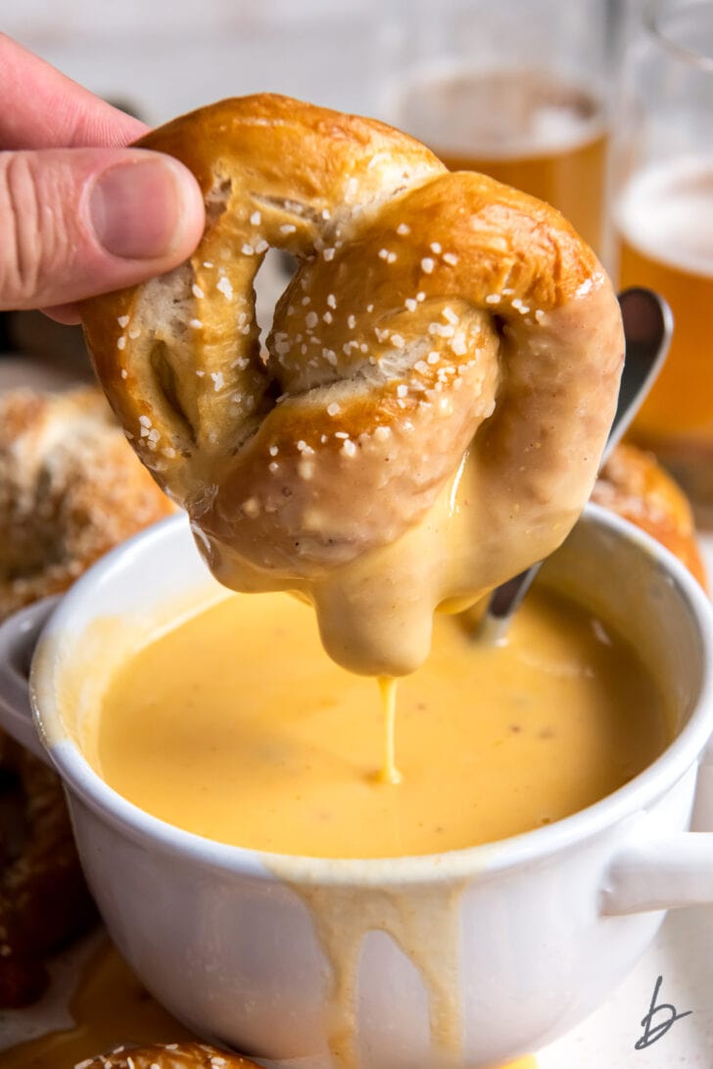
Comparing the pretzel in foreground near (364, 373) and the metal spoon near (631, 396), the more distant object is the metal spoon.
The pretzel in foreground near (364, 373) is approximately 3.3 inches in width.
